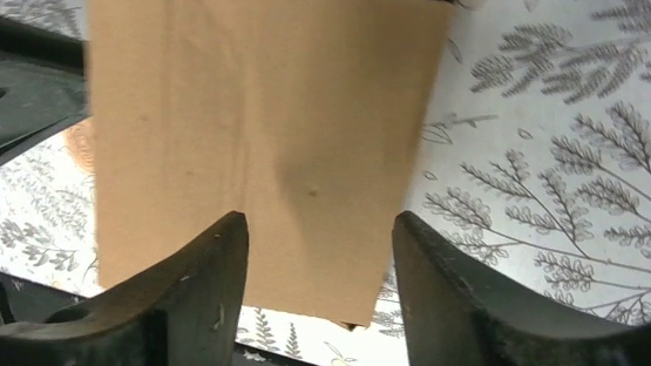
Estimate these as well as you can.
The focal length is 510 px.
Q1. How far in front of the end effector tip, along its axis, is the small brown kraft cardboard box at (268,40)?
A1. 3.7 cm

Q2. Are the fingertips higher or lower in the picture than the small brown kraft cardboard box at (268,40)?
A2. lower

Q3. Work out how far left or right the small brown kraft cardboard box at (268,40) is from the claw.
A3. 1.5 cm left

